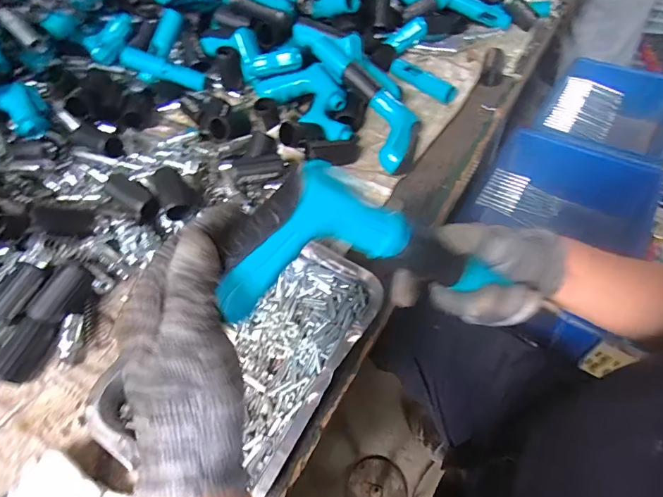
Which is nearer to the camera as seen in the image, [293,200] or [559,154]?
[293,200]

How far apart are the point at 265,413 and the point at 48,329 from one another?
248 mm

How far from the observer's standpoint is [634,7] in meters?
0.975

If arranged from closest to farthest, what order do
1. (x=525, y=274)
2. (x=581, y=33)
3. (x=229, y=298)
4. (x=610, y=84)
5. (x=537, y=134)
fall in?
(x=229, y=298) < (x=525, y=274) < (x=537, y=134) < (x=610, y=84) < (x=581, y=33)

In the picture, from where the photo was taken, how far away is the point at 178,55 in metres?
0.693

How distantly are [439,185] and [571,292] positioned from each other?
232 mm

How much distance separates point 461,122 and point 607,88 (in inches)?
25.96

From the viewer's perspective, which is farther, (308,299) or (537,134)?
(537,134)

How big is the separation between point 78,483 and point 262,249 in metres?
0.283

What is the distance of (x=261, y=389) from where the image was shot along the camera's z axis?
0.383m

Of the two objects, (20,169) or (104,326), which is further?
(20,169)

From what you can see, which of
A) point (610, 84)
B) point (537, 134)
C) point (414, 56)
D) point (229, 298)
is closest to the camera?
point (229, 298)

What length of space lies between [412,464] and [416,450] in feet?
0.117

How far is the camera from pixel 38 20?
0.615m

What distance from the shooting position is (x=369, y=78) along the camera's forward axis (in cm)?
56.5

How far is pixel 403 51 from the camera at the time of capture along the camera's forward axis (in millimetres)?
667

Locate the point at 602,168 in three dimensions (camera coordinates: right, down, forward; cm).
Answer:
(55.7, -16.4, 76.5)

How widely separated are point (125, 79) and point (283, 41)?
281 mm

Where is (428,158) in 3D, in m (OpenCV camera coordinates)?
(0.136, -0.125, 0.537)

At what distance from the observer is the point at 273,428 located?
1.193 ft

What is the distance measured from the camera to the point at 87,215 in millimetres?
502

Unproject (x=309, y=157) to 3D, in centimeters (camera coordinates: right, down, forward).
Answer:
(-2.8, -12.4, 53.4)

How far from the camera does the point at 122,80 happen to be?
67.9 cm
